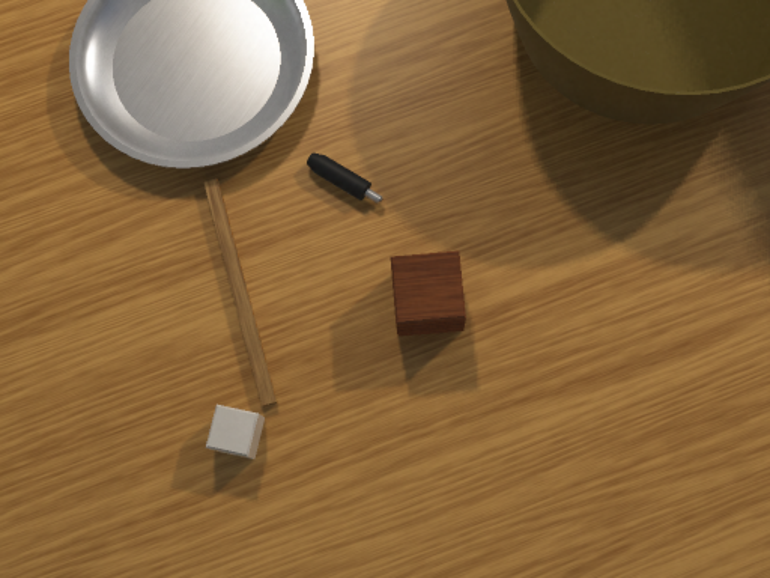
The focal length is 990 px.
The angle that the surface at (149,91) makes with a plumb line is 90°.
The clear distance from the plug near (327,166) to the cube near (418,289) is 4.2 cm.
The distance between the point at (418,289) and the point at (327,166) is 10.1 cm.
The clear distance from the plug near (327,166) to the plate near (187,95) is 2.4 cm.
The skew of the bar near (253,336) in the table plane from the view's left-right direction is 74°.
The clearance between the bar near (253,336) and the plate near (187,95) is 0.9 cm.
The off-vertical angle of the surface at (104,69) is 68°.
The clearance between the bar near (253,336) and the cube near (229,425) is 0.6 cm.
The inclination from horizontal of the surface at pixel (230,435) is 0°.
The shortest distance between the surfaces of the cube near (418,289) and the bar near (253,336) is 7.7 cm.
